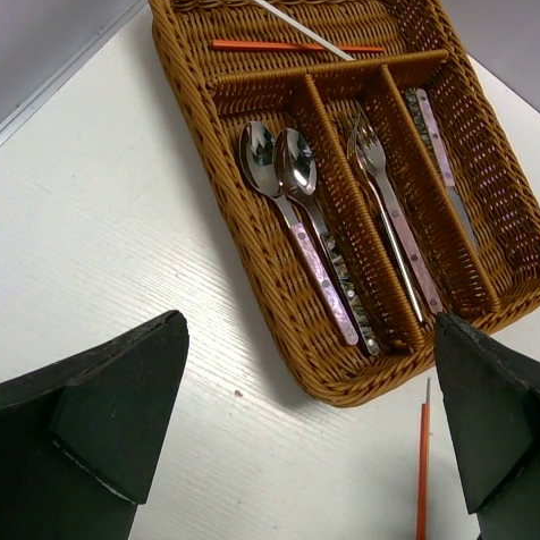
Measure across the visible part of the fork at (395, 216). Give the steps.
Real size ≈ 20.8 cm
Opposite edges: (358, 117), (432, 312)
Apparent size = √((432 - 358)² + (312 - 117)²) = 209 px
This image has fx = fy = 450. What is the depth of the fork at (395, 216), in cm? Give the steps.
Depth = focal length · real size / apparent size = 450 · 20.8 / 209 = 44.8 cm
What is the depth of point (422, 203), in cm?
43.5
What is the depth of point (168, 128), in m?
0.39
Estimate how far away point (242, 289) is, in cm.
37.5
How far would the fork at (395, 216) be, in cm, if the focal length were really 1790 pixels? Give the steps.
Depth = focal length · real size / apparent size = 1790 · 20.8 / 209 = 178.1 cm
